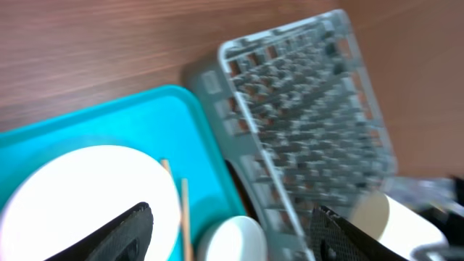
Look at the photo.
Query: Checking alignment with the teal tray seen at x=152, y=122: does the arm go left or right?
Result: left
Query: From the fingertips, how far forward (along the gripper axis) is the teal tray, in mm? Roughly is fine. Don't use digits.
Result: two hundred fifty-one millimetres
